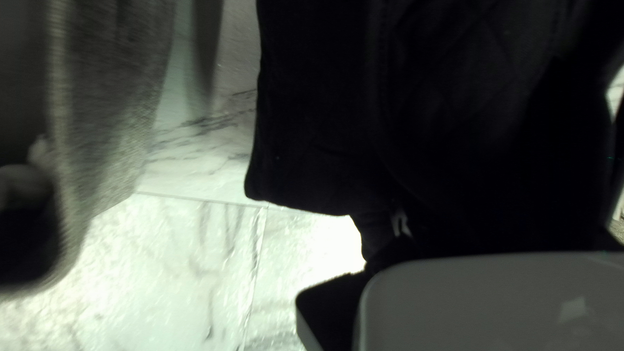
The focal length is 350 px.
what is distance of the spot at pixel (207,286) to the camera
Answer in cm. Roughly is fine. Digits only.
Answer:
27
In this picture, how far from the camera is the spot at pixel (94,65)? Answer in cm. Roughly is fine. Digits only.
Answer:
13
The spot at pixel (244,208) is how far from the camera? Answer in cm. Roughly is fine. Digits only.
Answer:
27
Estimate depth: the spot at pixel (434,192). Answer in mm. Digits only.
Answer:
102
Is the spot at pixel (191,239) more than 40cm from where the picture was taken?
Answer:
no
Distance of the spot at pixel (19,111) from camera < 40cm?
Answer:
yes
